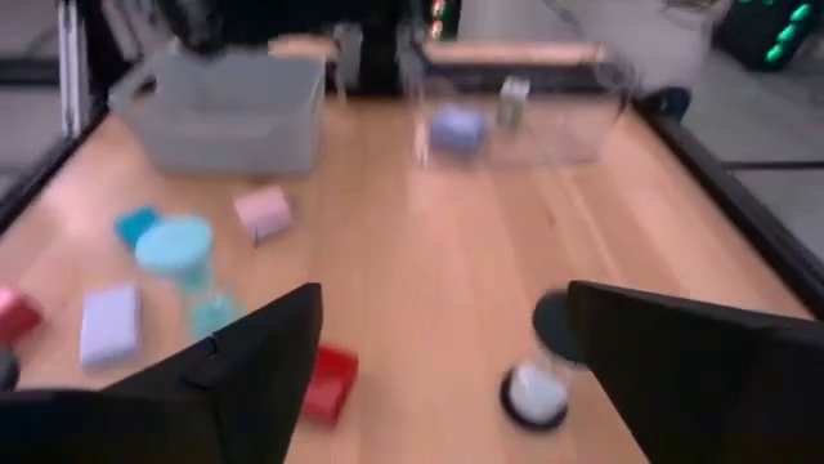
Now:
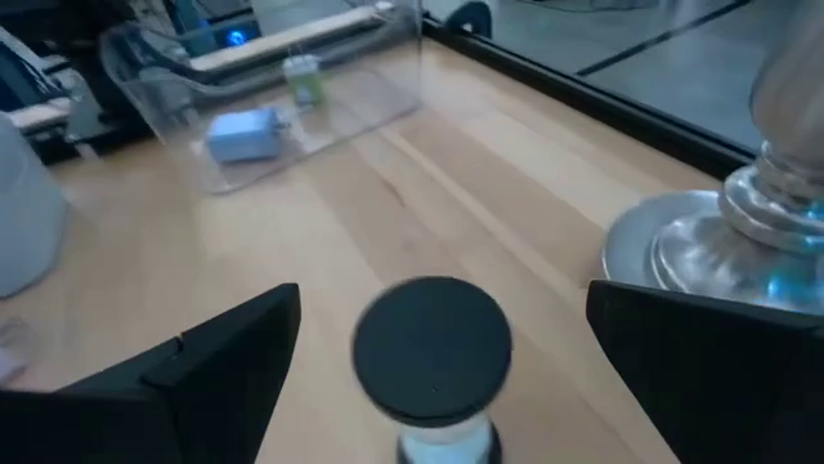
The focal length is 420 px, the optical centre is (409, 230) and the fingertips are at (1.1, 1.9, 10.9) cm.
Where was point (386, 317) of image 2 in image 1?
[549, 309]
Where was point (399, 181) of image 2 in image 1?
[558, 214]
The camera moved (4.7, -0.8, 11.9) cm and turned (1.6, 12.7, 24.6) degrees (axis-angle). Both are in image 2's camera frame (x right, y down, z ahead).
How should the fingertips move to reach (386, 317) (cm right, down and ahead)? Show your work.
Match in image 1: (549, 309)
Lens distortion: small
Corrected for the turn = (549, 309) rotated by (-1.6, -12.7, -24.6) degrees = (475, 273)
Shift in x = 475 - 386 = 89 px
Pixels from centre = 475 - 409 = 66 px
Depth = (focal length * move right - pixels from centre * move ahead) / shift = (420 * 4.7 - 66 * 11.9) / 89 = (1974 - 785.4) / 89 = 1188.6 / 89 = 13.4 cm
Right of the camera = (x - centre x) * depth / focal length = (386 - 409) * 13.4 / 420 = -0.7 cm
Down from the camera = (y - centre y) * depth / focal length = (317 - 230) * 13.4 / 420 = 2.8 cm
Offset = (right, down, depth) - fingertips = (-0.7, 2.8, 13.4) - (1.1, 1.9, 10.9) = (-1.8, 0.9, 2.5) cm
Between the fingers? no
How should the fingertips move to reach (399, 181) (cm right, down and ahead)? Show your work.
Match in image 1: (558, 214)
Lens distortion: small
Corrected for the turn = (558, 214) rotated by (-1.6, -12.7, -24.6) degrees = (445, 188)
Shift in x = 445 - 399 = 46 px
Pixels from centre = 445 - 409 = 36 px
Depth = (focal length * move right - pixels from centre * move ahead) / shift = (420 * 4.7 - 36 * 11.9) / 46 = (1974 - 428.4) / 46 = 1545.6 / 46 = 33.6 cm
Right of the camera = (x - centre x) * depth / focal length = (399 - 409) * 33.6 / 420 = -0.8 cm
Down from the camera = (y - centre y) * depth / focal length = (181 - 230) * 33.6 / 420 = -3.9 cm
Offset = (right, down, depth) - fingertips = (-0.8, -3.9, 33.6) - (1.1, 1.9, 10.9) = (-1.9, -5.8, 22.7) cm
Between the fingers? no
